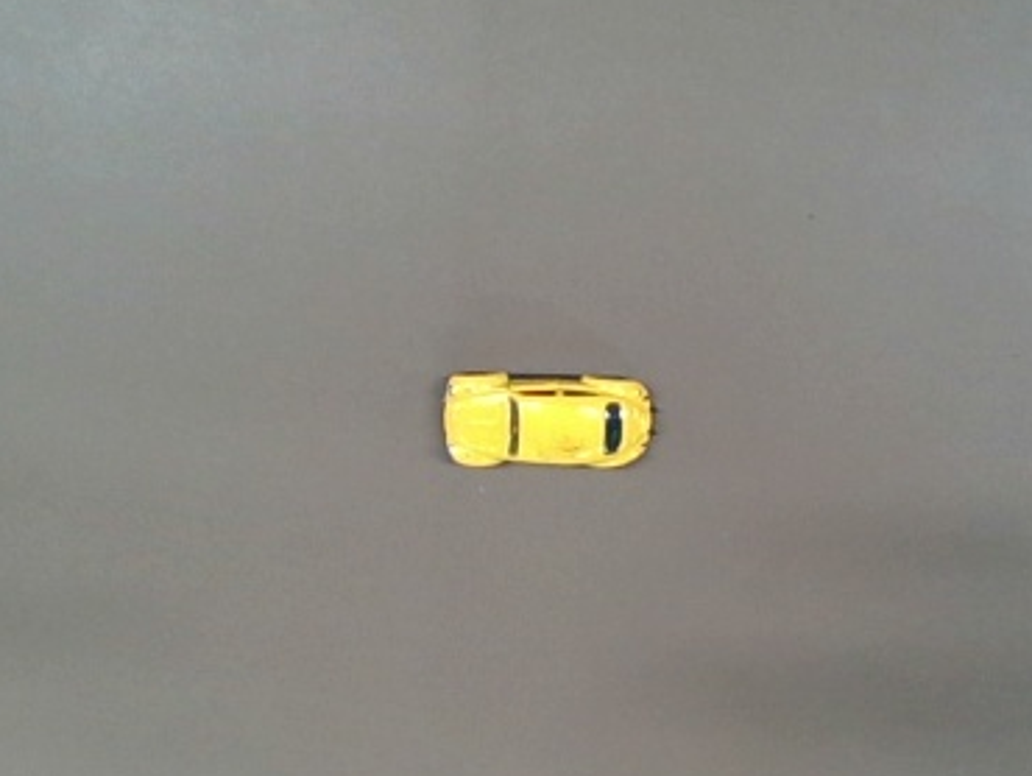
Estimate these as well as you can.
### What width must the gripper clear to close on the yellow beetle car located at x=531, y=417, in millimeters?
46 millimeters

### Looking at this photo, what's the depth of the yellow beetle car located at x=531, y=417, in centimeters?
Somewhere near 53.5 centimeters.

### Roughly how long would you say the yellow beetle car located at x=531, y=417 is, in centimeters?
It measures roughly 10.4 centimeters.

